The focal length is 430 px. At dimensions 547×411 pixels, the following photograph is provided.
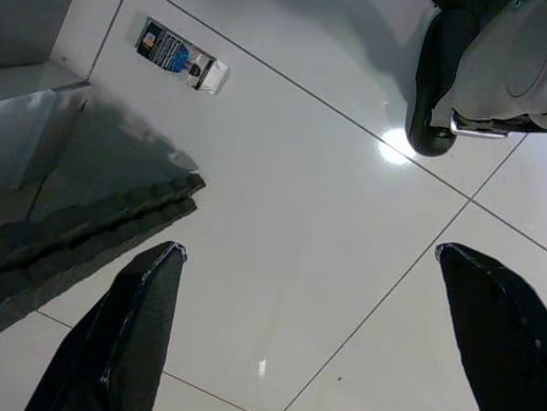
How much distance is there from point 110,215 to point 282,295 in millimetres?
416

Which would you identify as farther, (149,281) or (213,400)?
(213,400)

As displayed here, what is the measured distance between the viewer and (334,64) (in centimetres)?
58.6

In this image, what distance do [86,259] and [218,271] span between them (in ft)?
1.207

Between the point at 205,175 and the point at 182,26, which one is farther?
the point at 205,175

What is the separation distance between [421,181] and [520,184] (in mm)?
150

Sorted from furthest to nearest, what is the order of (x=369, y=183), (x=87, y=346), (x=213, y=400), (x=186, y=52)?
1. (x=213, y=400)
2. (x=369, y=183)
3. (x=186, y=52)
4. (x=87, y=346)

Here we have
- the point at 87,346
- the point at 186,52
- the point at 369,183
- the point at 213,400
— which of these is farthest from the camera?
the point at 213,400

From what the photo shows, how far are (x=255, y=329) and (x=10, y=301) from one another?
525mm

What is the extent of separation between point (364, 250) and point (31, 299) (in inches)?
19.21

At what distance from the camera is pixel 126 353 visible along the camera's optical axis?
0.240 ft

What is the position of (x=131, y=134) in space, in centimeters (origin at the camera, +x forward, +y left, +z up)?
(63.6, 20.8, 10.5)

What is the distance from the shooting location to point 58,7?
0.548 m

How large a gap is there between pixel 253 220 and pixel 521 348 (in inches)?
24.08

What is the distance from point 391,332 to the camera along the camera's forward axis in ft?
2.494

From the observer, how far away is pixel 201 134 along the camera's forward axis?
0.632m

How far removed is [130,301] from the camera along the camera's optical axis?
3.17 inches

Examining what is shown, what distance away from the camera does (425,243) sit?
68.3 cm

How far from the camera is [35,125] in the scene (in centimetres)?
52.2

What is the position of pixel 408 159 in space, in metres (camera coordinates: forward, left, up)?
(0.632, -0.203, 0.069)

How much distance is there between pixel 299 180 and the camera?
65.2 centimetres

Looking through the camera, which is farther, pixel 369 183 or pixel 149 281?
pixel 369 183

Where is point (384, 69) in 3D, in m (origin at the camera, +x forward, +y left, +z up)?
(0.585, -0.156, 0.189)
